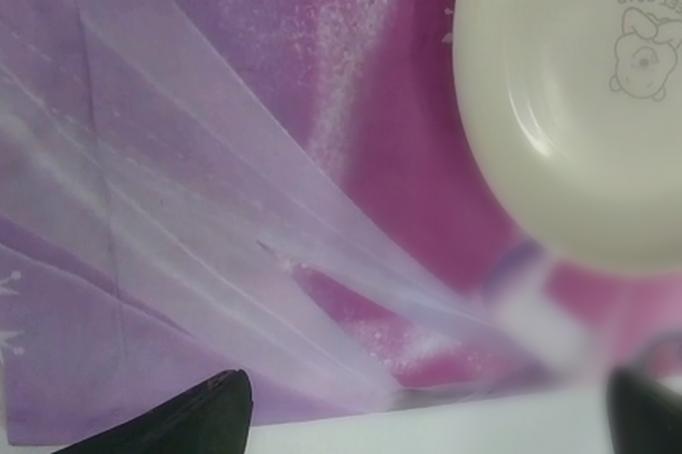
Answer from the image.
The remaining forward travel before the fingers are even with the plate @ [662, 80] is 7.0 inches.
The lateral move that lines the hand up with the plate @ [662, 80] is 4.2 inches to the right.
